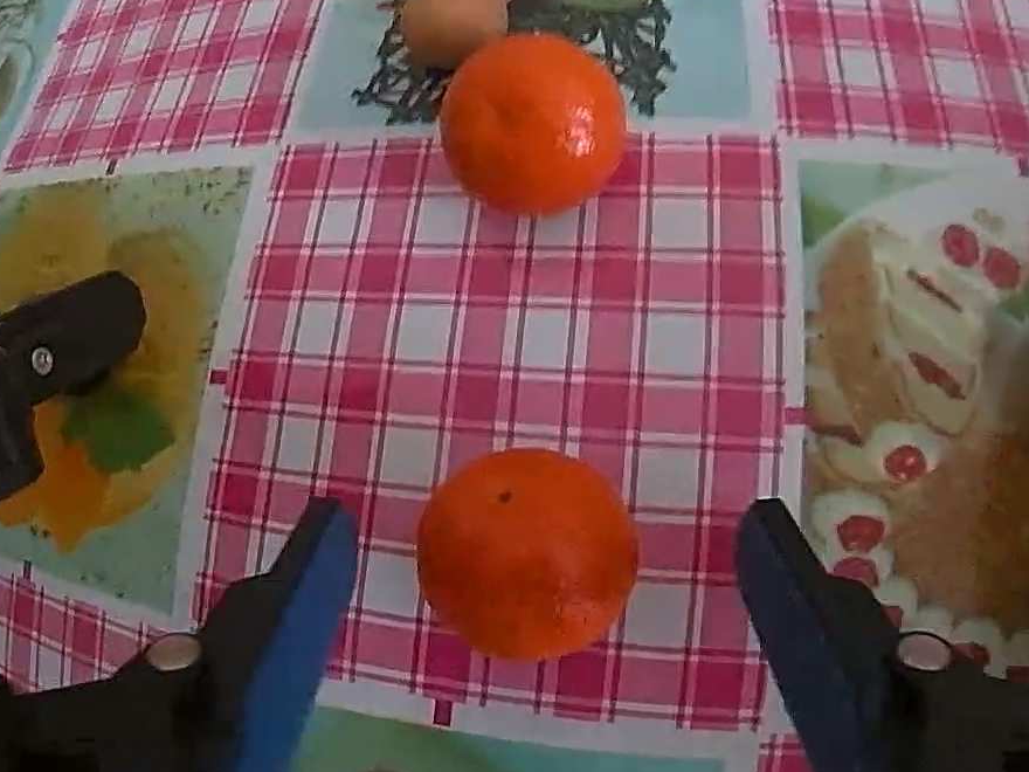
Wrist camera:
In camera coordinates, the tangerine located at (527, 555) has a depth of 11 centimeters.
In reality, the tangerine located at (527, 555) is 3 centimeters wide.
